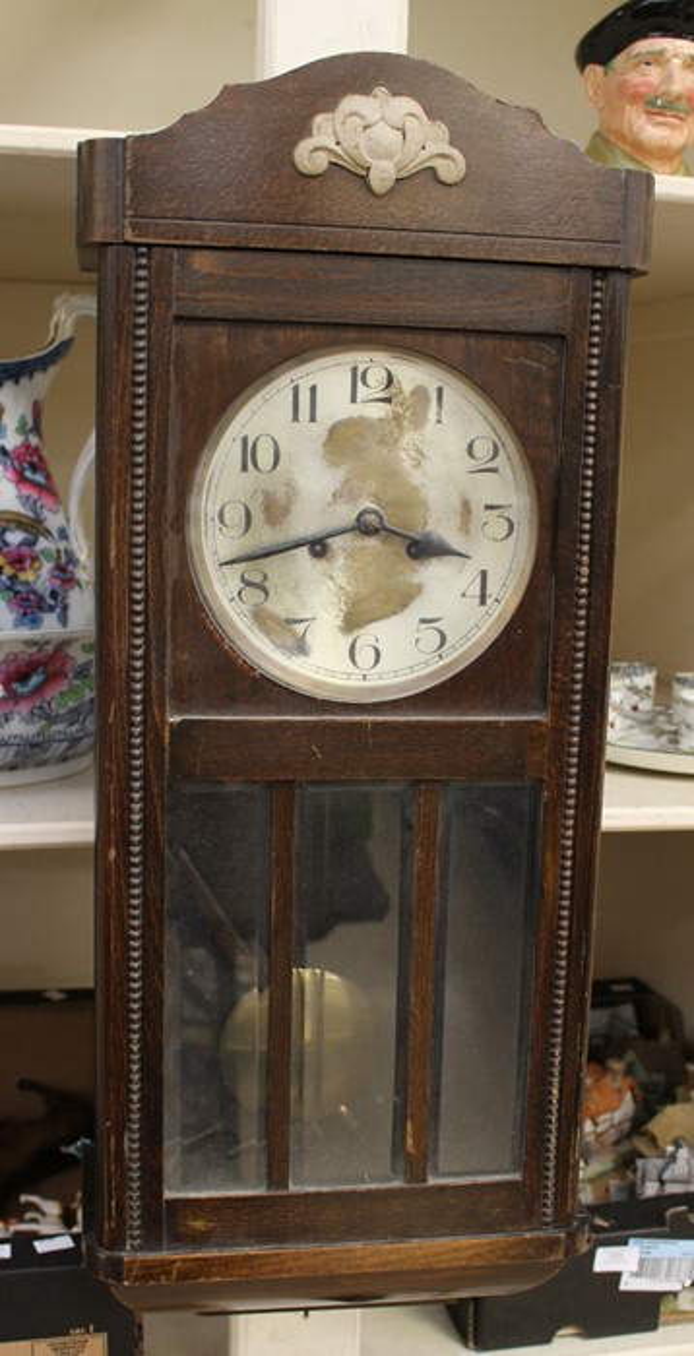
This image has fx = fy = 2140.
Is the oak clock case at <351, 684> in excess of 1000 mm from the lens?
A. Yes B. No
A. Yes
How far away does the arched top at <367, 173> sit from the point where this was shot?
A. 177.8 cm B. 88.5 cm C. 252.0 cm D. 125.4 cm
D. 125.4 cm
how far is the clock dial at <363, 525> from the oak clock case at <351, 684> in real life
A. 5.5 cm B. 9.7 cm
B. 9.7 cm
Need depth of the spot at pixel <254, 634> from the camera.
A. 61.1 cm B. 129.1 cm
B. 129.1 cm
